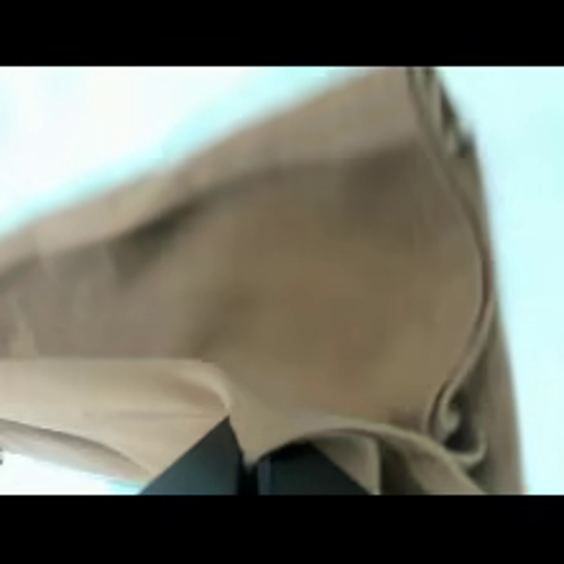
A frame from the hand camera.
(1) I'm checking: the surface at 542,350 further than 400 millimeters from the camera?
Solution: no
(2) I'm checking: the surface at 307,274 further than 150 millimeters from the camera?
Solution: yes
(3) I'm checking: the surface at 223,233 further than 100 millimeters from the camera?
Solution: yes
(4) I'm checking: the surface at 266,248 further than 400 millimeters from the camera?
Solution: no
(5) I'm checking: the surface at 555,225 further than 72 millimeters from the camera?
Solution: yes
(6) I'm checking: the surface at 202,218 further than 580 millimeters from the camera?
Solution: no
